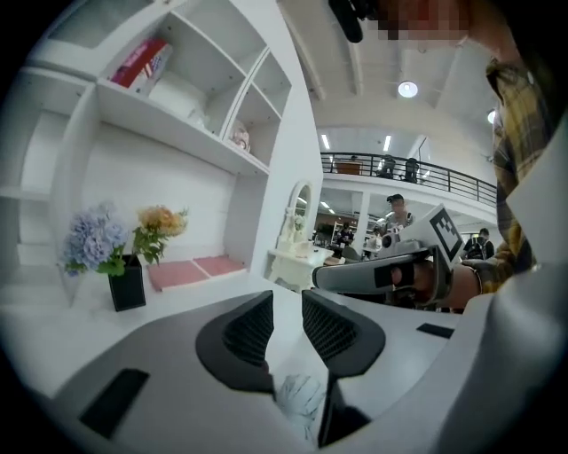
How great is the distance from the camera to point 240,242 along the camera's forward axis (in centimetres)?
68.1

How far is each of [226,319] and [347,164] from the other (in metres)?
5.00

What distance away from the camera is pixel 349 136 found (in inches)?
167.35

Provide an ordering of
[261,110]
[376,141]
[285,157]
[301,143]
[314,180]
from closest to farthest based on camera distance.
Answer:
[261,110], [285,157], [301,143], [314,180], [376,141]

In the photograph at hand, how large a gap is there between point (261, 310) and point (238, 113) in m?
0.85

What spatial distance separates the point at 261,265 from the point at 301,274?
0.35 m

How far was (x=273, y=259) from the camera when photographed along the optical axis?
1.20 metres

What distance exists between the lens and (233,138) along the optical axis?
55.5cm

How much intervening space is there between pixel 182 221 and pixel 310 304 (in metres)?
0.36

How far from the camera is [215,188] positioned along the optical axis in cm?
63.1

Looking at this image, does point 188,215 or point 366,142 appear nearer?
point 188,215

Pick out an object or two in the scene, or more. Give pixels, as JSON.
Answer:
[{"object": "umbrella", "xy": [301, 400]}]

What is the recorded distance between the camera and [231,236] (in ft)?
2.34

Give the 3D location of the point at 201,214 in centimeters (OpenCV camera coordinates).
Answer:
(-41.1, -6.0, 59.1)

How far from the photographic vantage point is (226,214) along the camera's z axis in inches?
28.77

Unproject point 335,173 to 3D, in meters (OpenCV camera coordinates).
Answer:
(1.648, -1.723, 4.020)

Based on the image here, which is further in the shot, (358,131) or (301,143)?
(358,131)

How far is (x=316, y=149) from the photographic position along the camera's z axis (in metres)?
1.85
